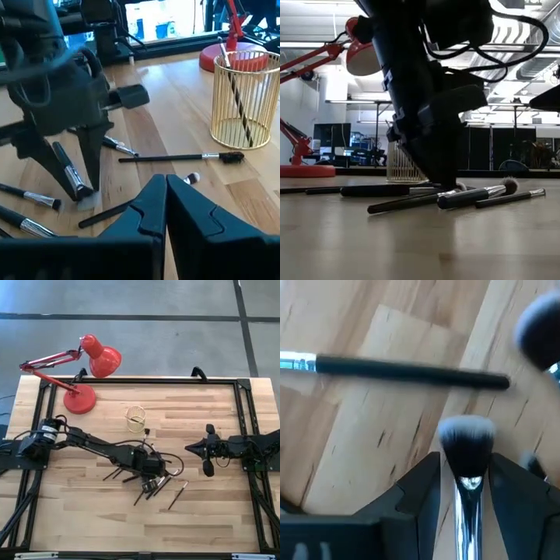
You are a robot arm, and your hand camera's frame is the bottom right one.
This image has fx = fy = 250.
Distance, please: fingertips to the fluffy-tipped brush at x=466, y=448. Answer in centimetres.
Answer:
1.9 centimetres
